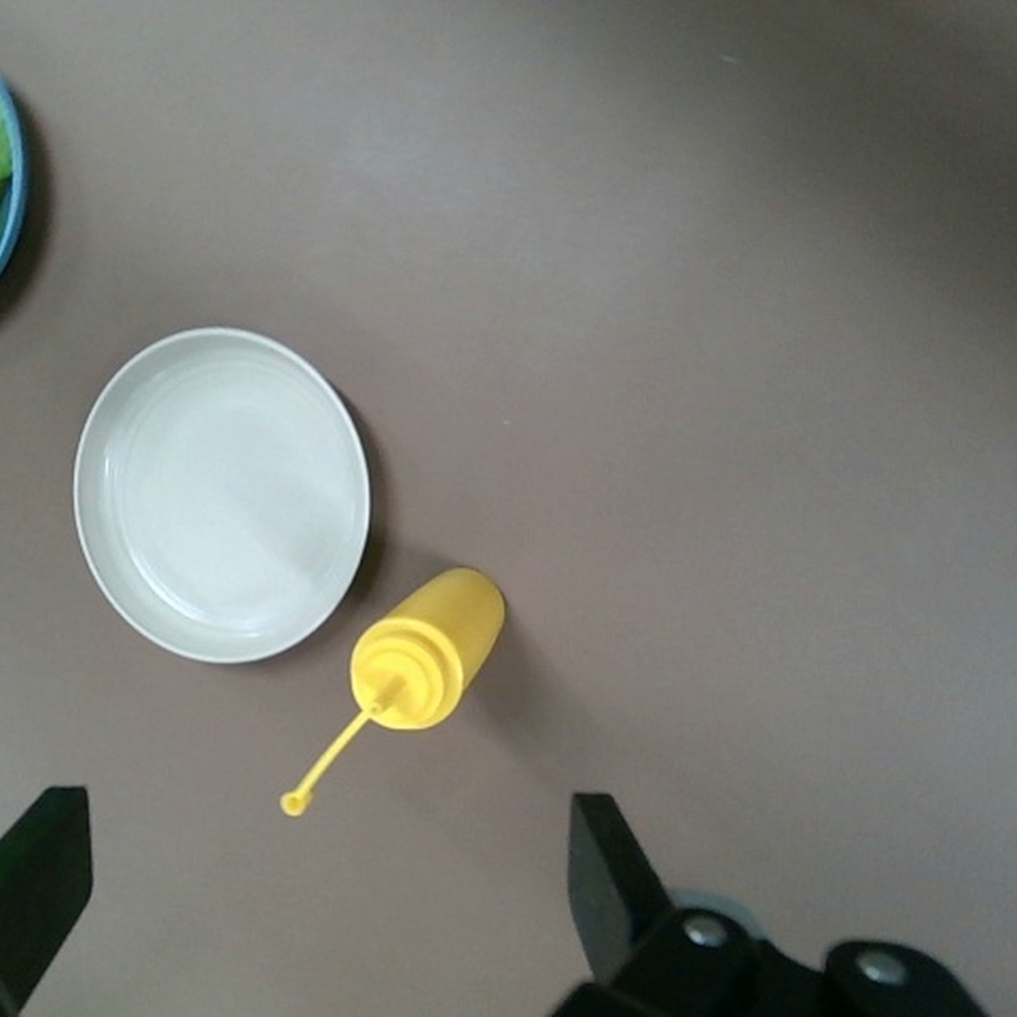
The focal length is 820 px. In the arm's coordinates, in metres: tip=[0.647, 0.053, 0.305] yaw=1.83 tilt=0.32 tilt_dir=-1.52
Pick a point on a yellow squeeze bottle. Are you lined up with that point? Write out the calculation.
Yellow squeeze bottle: at (429, 649)
Going straight down, the gripper lands at: (537, 590)
Gap right in the image: about -0.025 m
Gap up in the image: about -0.004 m
Image right, in the arm's axes = (cos(yaw), sin(yaw)) = (cos(1.83), sin(1.83)) = (-0.256, 0.967)
Image up, in the arm's axes = (-sin(yaw), cos(yaw)) = (-0.967, -0.256)
Move = gap right * image right + gap up * image up = -0.025 * (-0.256, 0.967) + (-0.004) * (-0.967, -0.256) = (0.010, -0.023) m
Goal = tip + move = (0.647, 0.053) + (0.010, -0.023) = (0.657, 0.030) m
Distance to move = sqrt(0.010^2 + (-0.023)^2) = 0.025 m
Lined up (within 0.02 m)? 0.025 >= 0.02, so no
